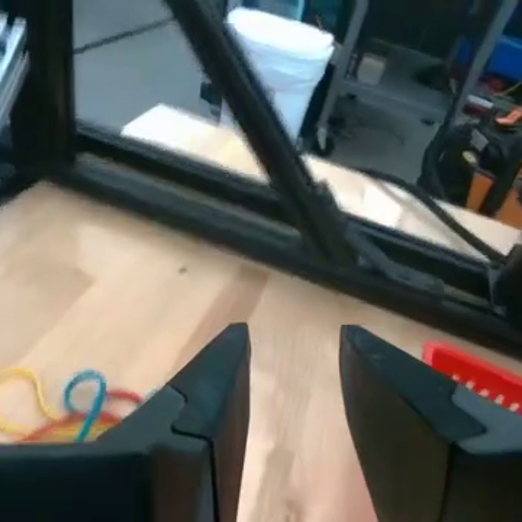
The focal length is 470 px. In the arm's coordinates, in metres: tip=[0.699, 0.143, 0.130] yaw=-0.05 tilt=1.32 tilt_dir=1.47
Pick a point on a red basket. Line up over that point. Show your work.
Red basket: pixel (505, 389)
Spot straight below the gripper: below the picture
Error right in the picture ≈ 0.122 m
Error up in the picture ≈ 0.061 m
Picture right, in the arm's axes = (cos(yaw), sin(yaw)) = (cos(-0.05), sin(-0.05)) = (0.999, -0.050)
Picture up, in the arm's axes = (-sin(yaw), cos(yaw)) = (0.050, 0.999)
Move = error right · picture right + error up · picture up = 0.122 · (0.999, -0.050) + 0.061 · (0.050, 0.999) = (0.125, 0.055) m
New position = tip + move = (0.699, 0.143) + (0.125, 0.055) = (0.824, 0.198) m
Distance to move = √(0.125² + 0.055²) = 0.137 m
Lined up to begin with (within 0.02 m)? 0.137 ≥ 0.02, so no
